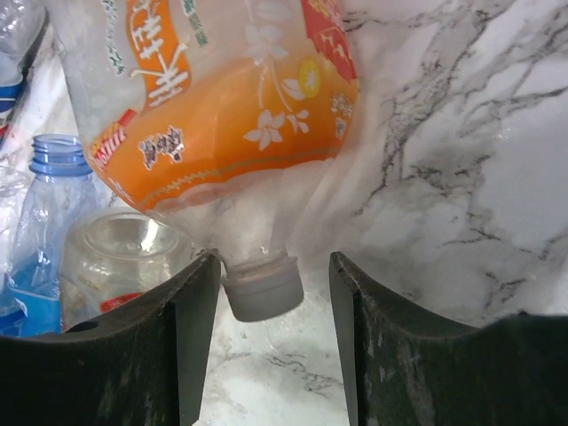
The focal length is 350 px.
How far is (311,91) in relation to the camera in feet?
0.37

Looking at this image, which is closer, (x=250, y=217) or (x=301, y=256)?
(x=250, y=217)

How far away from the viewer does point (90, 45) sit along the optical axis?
0.426 ft

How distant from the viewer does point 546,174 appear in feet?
0.39

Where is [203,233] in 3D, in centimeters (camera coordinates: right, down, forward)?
(-3.1, 0.7, 13.0)

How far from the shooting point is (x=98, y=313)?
0.16 m

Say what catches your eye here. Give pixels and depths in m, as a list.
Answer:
- orange-labelled bottle [222,116]: 0.106 m

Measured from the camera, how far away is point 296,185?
127 millimetres

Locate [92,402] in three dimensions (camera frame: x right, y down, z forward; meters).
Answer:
(-0.033, 0.032, 0.059)

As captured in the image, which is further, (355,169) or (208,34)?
(355,169)

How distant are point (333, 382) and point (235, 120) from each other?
0.13 meters

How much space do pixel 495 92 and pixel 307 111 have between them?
70 mm

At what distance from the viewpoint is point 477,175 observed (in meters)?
0.13

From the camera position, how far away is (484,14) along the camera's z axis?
12.2 centimetres

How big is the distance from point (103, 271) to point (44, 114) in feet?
0.58

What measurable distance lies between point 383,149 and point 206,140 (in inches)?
2.93

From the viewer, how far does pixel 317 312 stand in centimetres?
16.6

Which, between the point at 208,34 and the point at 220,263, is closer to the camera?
the point at 208,34
